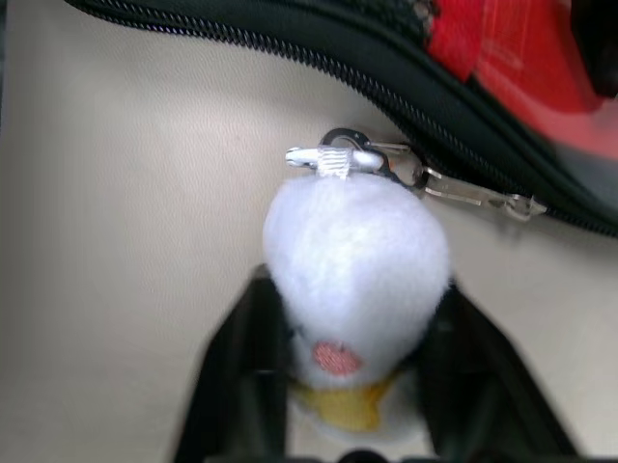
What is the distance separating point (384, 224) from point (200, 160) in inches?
2.48

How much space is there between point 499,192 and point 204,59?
3.44 inches

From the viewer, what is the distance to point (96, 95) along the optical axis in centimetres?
10.1

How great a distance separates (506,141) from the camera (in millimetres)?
91

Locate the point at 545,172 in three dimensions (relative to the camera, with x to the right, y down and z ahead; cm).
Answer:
(6.1, -1.5, 9.5)

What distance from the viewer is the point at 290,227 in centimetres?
7.5

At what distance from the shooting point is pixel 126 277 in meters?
0.112

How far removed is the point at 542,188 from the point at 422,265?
52mm

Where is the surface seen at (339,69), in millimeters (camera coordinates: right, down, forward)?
(8, -38, 88)

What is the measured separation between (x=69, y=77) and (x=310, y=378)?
9.6 centimetres

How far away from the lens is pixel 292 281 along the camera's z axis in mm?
71

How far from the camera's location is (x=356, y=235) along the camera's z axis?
67 mm

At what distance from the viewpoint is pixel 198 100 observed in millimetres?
106

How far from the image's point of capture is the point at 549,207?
0.344 ft

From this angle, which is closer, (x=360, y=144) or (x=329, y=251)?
(x=329, y=251)

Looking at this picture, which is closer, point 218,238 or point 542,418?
point 542,418

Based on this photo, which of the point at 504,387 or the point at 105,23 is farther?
the point at 105,23

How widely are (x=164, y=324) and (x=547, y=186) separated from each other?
0.372 feet

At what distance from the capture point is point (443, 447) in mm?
66

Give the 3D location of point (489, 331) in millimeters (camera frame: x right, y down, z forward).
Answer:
(32, 17, 65)

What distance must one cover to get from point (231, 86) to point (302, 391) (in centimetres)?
8.0
